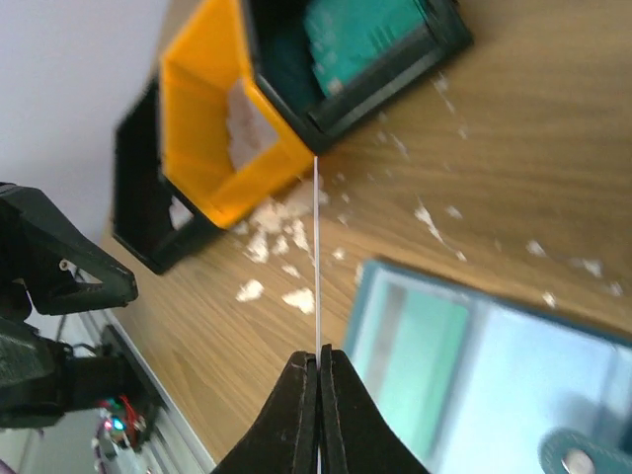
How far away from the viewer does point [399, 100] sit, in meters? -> 0.268 m
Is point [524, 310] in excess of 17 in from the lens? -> nope
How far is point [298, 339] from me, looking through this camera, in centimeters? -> 29.7 cm
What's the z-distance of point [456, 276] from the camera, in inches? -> 8.6 in
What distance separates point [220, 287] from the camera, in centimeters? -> 38.2 cm
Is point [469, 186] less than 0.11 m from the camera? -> nope
